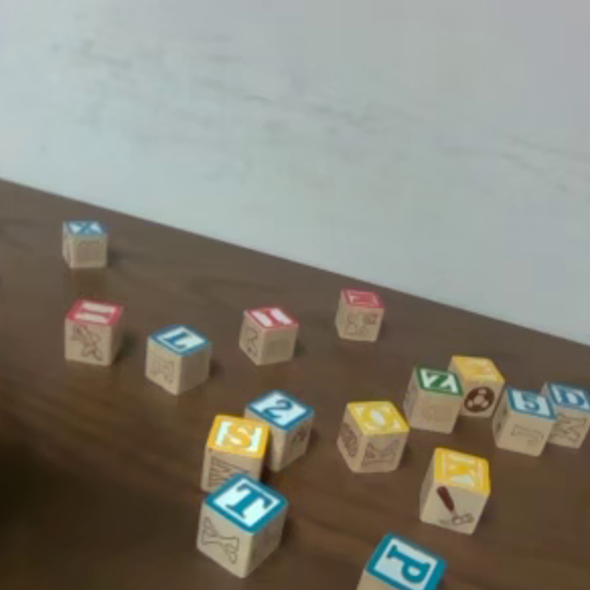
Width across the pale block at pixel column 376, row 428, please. 3.9 cm
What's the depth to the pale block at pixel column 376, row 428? 37.6 cm
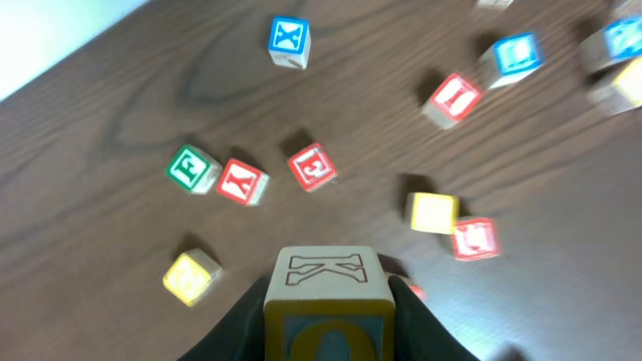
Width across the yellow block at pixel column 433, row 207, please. 3.6 cm
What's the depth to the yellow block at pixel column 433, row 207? 26.3 cm
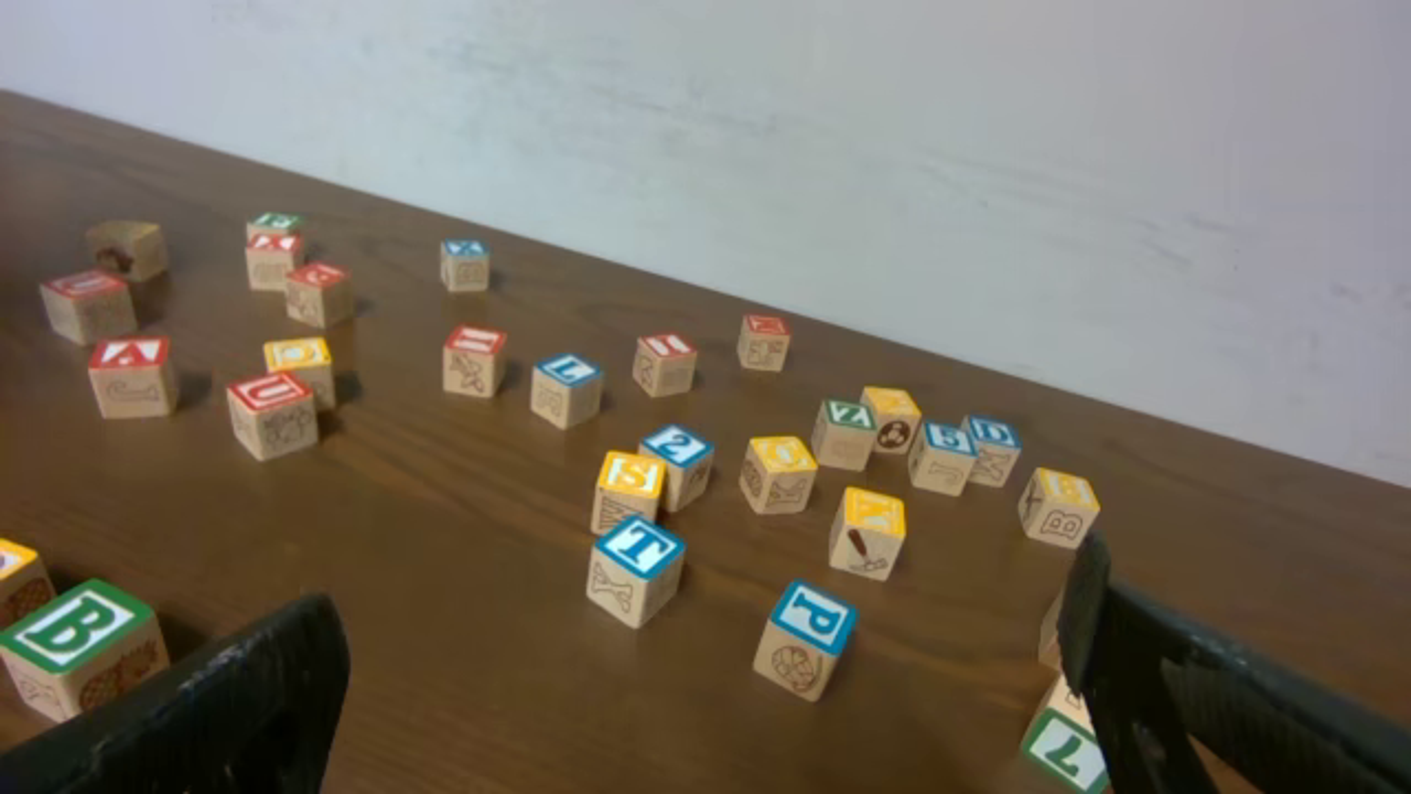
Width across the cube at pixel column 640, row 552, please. 4.2 cm
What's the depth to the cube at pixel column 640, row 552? 30.1 cm
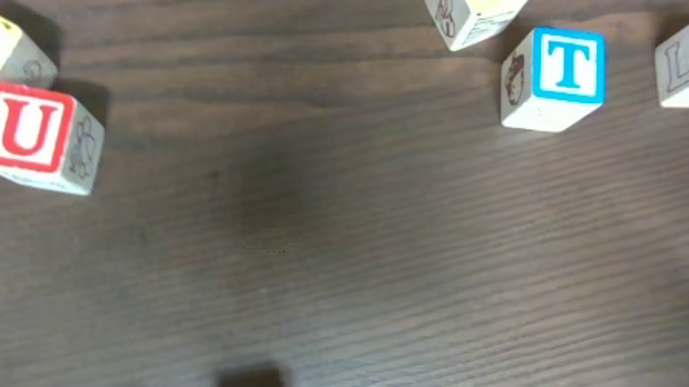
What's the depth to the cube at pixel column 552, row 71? 19.6 cm
